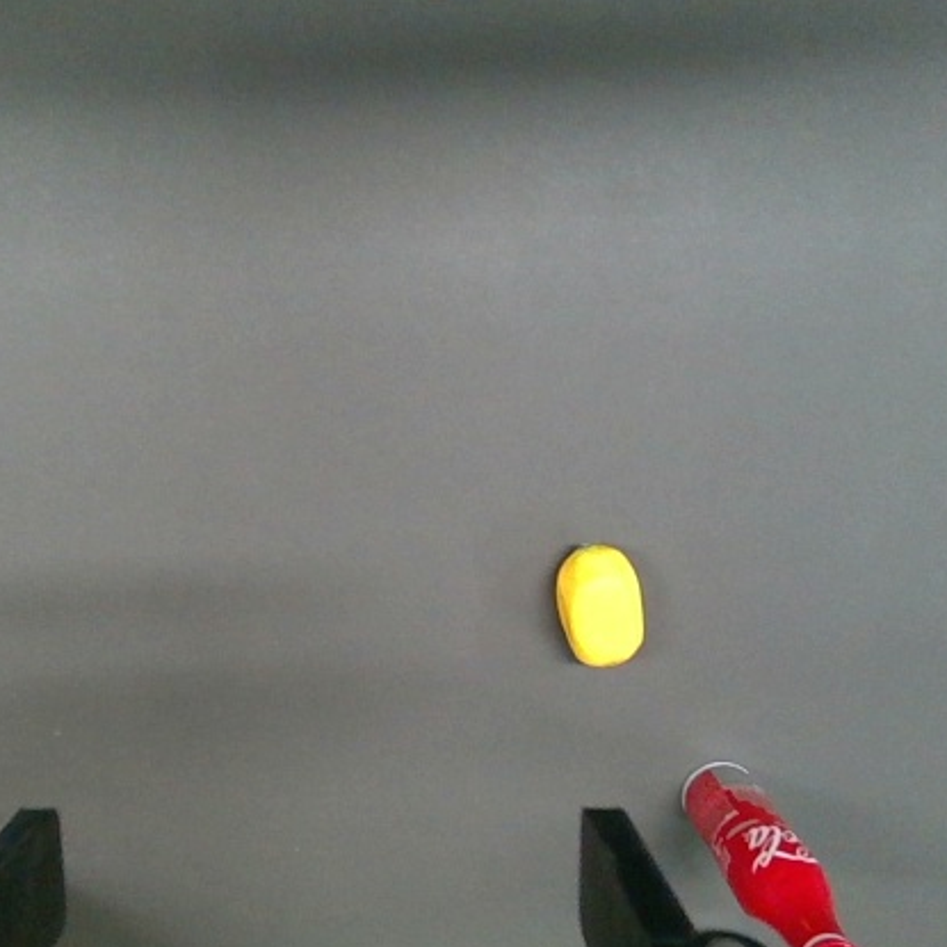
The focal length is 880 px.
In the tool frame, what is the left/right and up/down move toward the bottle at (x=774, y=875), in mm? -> right by 240 mm and down by 188 mm
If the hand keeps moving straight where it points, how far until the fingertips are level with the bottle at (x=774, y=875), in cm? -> approx. 32 cm
